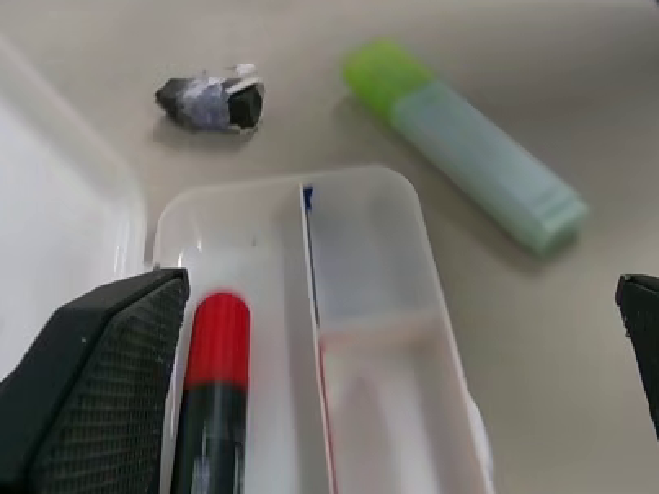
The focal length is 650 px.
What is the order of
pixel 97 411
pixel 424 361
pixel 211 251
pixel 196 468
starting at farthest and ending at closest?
1. pixel 211 251
2. pixel 424 361
3. pixel 196 468
4. pixel 97 411

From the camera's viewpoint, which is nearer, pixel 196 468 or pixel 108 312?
pixel 108 312

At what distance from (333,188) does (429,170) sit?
0.129 feet

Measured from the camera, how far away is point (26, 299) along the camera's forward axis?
173mm

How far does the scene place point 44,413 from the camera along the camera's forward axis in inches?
2.49

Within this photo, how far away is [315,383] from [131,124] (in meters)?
0.149

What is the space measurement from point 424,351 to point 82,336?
0.131m

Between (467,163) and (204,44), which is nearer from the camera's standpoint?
(467,163)

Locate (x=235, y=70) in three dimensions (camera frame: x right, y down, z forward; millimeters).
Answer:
(-41, -78, 288)

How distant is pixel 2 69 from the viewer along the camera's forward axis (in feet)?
0.593

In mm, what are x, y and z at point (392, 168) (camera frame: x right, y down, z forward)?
(24, -30, 245)

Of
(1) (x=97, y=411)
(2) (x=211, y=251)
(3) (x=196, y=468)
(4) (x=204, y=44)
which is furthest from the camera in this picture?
(4) (x=204, y=44)

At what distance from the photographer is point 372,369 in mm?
186

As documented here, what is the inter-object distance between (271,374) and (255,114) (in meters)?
0.113

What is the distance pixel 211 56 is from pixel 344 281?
14.7 cm

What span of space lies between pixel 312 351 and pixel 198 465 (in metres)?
0.045

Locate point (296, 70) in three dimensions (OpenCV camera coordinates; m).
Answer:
(-0.015, -0.078, 0.287)

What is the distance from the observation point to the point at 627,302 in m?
0.100

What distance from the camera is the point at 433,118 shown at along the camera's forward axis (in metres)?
0.250

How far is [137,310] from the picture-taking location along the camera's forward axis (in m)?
0.084

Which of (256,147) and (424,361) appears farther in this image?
(256,147)

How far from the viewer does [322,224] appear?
0.720 feet

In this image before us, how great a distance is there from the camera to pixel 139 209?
0.752 ft
